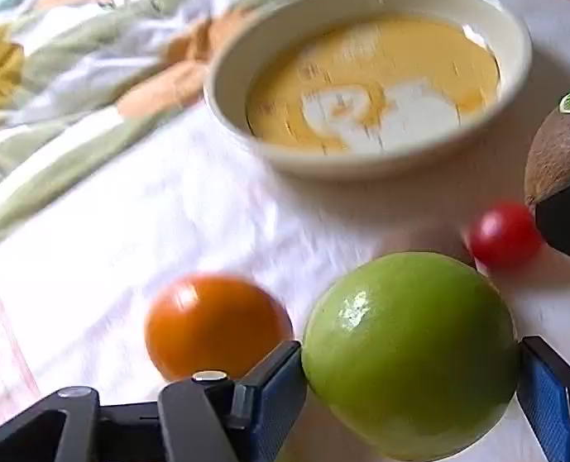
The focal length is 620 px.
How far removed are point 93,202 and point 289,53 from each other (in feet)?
0.56

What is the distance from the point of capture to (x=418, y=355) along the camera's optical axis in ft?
0.40

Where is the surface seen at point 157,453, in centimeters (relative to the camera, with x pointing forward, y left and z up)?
(10.3, 2.4, -3.9)

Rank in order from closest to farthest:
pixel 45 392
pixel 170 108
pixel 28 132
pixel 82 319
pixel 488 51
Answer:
1. pixel 45 392
2. pixel 82 319
3. pixel 488 51
4. pixel 170 108
5. pixel 28 132

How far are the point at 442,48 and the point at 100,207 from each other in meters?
0.25

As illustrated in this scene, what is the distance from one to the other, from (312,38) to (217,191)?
149 mm

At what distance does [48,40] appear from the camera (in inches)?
33.46

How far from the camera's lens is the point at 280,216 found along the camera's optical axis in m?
0.34

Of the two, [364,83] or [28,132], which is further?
[28,132]

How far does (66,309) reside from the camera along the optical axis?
1.094 ft

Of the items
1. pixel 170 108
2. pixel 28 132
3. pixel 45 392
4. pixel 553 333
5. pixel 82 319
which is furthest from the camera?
pixel 28 132

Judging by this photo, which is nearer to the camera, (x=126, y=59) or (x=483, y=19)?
(x=483, y=19)

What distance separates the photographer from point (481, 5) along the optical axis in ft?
1.24

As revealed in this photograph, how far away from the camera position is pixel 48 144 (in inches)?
30.18

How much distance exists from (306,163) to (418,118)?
86 millimetres

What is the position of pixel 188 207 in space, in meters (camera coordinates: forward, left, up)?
(0.361, 0.057, 0.014)

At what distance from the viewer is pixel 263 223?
33.7cm

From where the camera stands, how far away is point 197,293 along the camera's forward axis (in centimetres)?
24.2

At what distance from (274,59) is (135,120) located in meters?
0.34

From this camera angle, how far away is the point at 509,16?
0.35 m

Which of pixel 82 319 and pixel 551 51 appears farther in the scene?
pixel 551 51

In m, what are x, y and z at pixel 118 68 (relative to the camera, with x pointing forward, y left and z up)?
(0.823, 0.239, 0.221)

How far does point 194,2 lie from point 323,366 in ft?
2.77
